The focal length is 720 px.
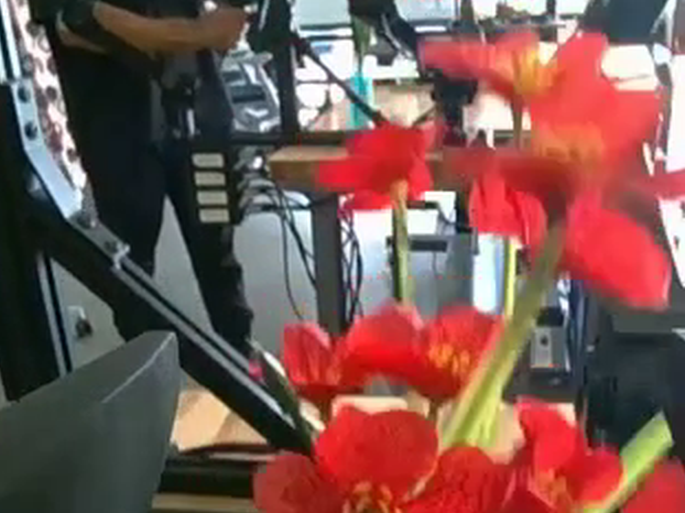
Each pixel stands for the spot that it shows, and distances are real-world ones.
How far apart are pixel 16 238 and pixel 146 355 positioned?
0.342 metres

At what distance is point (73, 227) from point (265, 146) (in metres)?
1.239

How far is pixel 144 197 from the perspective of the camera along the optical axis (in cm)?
166.5

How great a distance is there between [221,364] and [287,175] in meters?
1.096

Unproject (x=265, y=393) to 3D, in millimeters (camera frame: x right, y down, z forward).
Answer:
(-48, 86, 454)

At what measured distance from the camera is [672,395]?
0.103m

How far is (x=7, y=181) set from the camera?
0.388 meters

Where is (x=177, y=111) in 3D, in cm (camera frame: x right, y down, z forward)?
(-36.8, -32.7, 160.7)

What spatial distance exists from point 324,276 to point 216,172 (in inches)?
13.48

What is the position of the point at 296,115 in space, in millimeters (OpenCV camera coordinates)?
(-104, -325, 1641)

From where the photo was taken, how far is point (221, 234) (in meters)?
1.719

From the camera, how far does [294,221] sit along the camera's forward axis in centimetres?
170.3

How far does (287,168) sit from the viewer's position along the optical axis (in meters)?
1.506

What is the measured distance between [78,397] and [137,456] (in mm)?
13

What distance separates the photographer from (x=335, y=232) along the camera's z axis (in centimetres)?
158.3

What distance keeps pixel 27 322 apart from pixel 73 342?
0.034 m

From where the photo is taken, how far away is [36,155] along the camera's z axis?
15.37 inches

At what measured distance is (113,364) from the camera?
92mm
